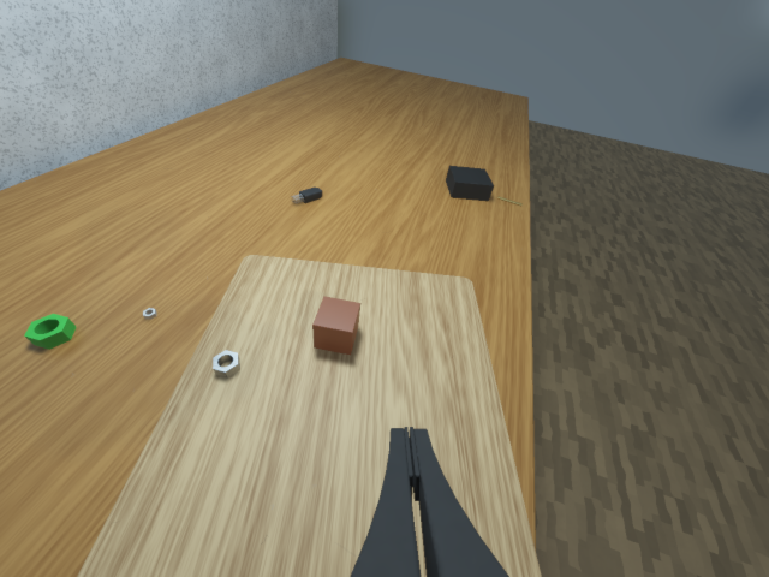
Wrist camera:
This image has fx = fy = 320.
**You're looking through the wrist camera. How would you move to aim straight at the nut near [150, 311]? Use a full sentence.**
Aiming the tool tip at the nut near [150, 311] without moving forward requires 23.6 cm left and 0.5 cm up.

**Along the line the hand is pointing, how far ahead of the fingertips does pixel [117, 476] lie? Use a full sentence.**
Measured along the approach axis, the fingertips are short of pixel [117, 476] by 7.7 cm.

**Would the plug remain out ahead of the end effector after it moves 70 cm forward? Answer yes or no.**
No

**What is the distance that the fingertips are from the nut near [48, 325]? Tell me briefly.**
Distance from the fingertips to the nut near [48, 325]: 34.2 cm.

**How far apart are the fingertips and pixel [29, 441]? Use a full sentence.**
The gap between the jaw tips and pixel [29, 441] is about 28.1 cm.

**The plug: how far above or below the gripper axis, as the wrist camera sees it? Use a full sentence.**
Measured in the wrist cam image, the plug's vertical distance from the end effector's aim line is 13.4 cm up.

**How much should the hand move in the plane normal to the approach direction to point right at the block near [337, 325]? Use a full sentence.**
Aiming the tool tip at the block near [337, 325] without moving forward requires 5.2 cm left and 0.0 cm up.

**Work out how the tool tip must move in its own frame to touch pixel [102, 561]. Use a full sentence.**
For the tool tip to get to pixel [102, 561], move it 17.4 cm left, 10.9 cm down and 4.2 cm forward.

